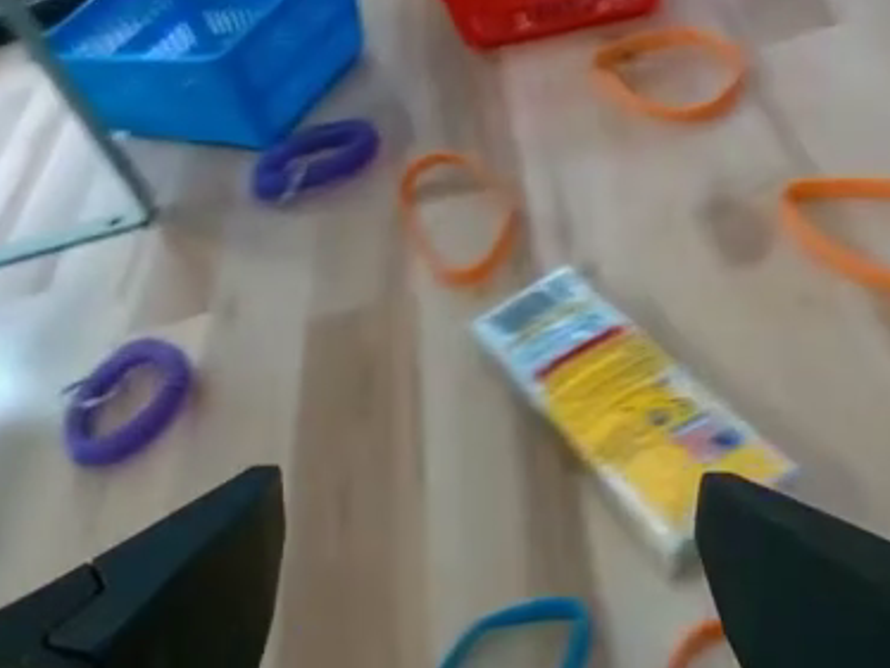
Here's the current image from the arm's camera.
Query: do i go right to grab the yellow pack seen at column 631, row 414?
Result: yes
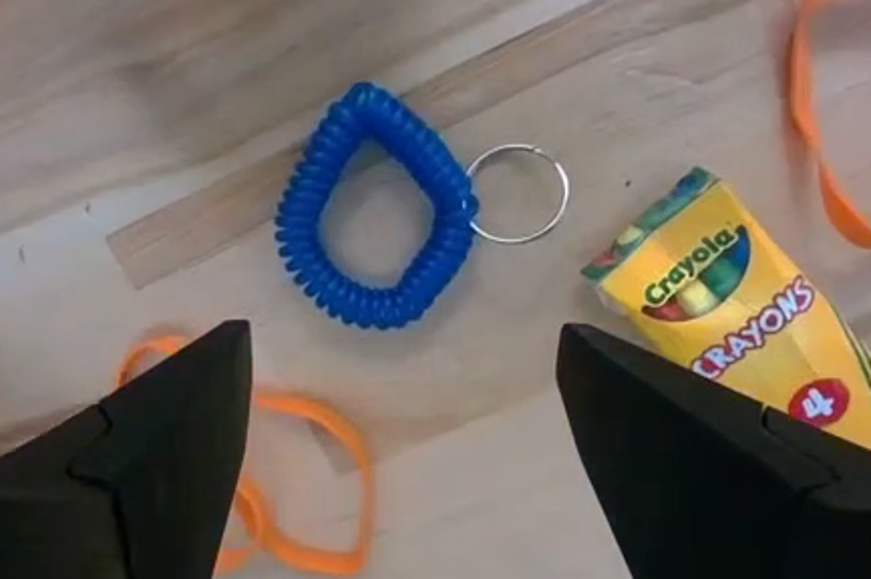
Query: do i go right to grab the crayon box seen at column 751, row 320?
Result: yes
